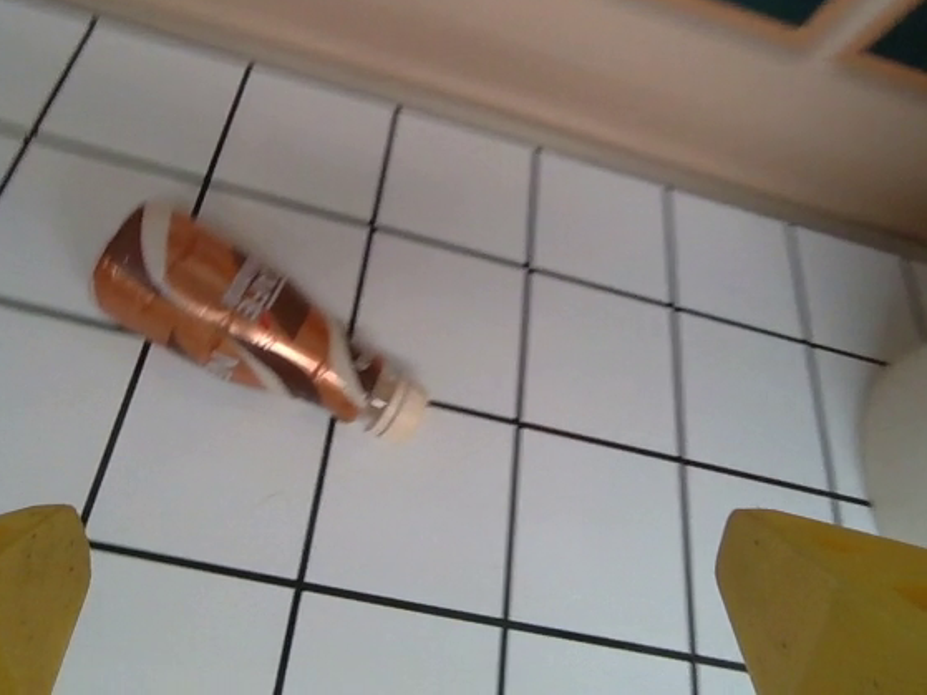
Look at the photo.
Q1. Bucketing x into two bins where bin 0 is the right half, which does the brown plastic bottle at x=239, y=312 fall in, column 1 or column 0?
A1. Column 1

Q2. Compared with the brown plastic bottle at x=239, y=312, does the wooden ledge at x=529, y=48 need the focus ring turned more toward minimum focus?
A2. No

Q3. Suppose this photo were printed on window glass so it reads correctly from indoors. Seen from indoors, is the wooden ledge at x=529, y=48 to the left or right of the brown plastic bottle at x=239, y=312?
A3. Right

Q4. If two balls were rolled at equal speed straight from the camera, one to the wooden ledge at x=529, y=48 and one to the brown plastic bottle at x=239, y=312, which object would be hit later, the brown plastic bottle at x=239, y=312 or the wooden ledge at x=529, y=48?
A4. The wooden ledge

